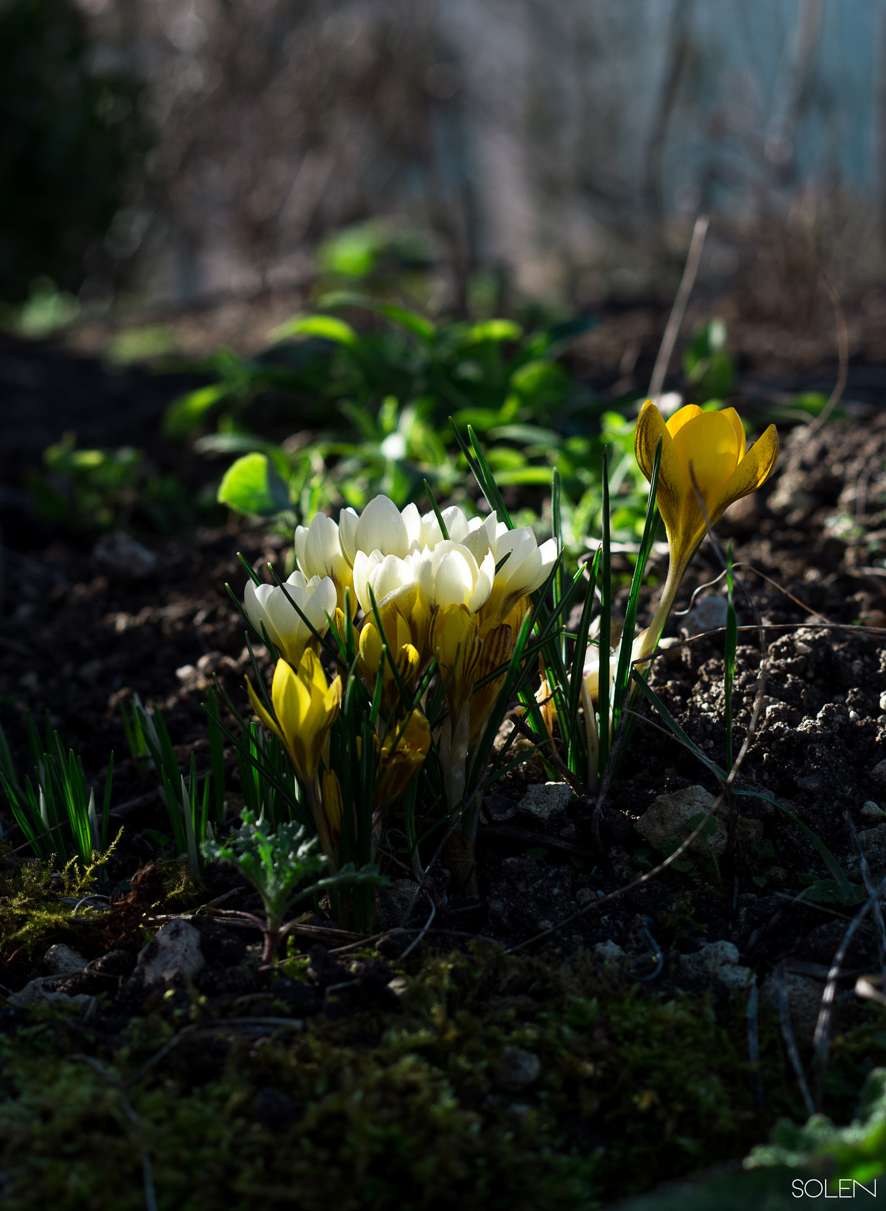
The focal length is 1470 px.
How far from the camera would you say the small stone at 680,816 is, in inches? Roughly 17.5 in
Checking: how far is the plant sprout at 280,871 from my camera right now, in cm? Roughly 38.9 cm
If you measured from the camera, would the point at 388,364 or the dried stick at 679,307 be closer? The dried stick at 679,307
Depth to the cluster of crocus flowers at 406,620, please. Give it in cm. Roughly 39.6 cm
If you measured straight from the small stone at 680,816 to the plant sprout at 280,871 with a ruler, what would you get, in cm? Roughly 12.7 cm
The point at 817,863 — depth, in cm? Roughly 44.0 cm
